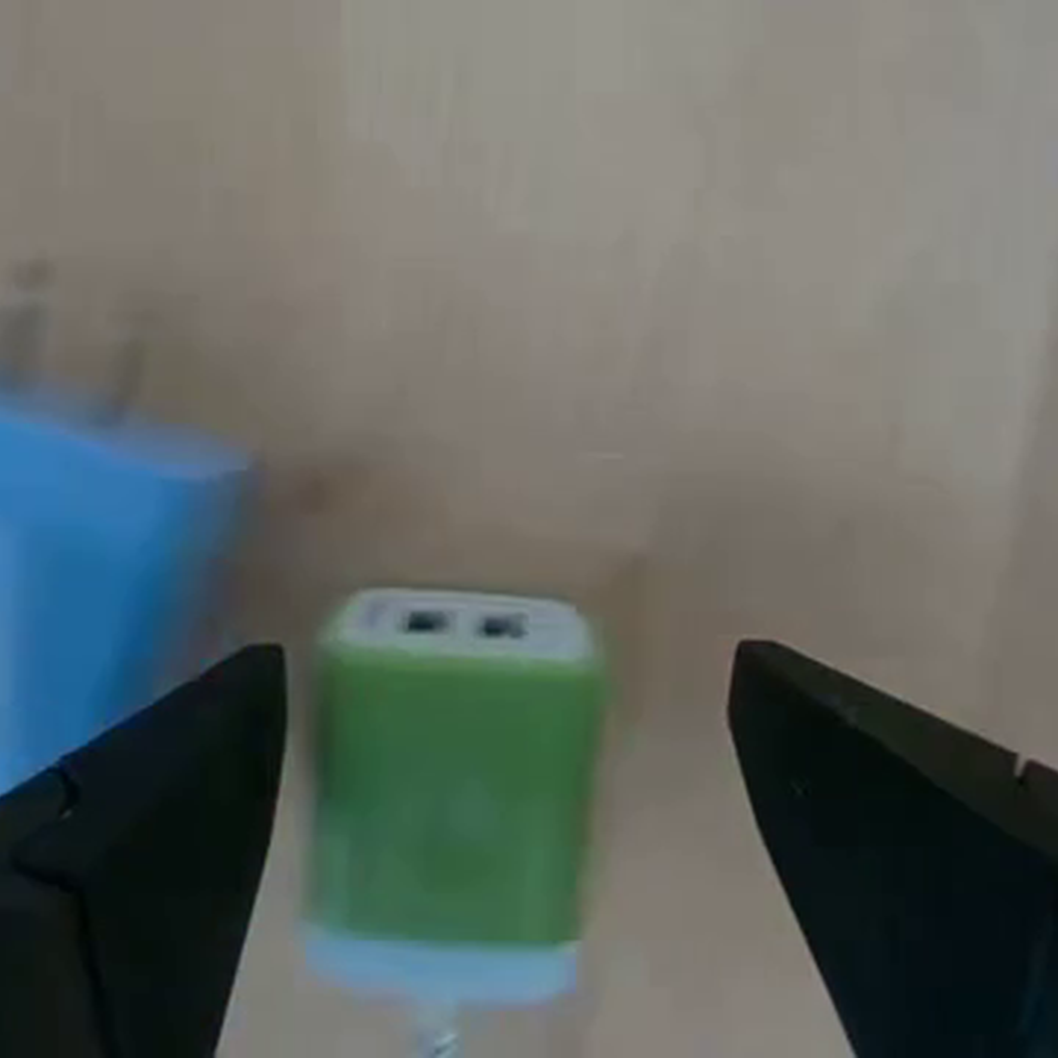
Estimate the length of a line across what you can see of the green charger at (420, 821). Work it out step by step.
True size ≈ 2.9 cm
Opposite edges: (312, 816), (588, 831)
Apparent size = √((588 − 312)² + (831 − 816)²) = 276 px
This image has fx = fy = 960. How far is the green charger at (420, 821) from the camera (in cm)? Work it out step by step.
Depth = focal length × true size ÷ apparent size = 960 × 2.9 ÷ 276 = 10.1 cm
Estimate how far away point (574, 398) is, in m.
0.12
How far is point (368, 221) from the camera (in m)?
0.12
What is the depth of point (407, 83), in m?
0.12
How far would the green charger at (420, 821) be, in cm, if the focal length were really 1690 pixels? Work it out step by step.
Depth = focal length × true size ÷ apparent size = 1690 × 2.9 ÷ 276 = 17.8 cm
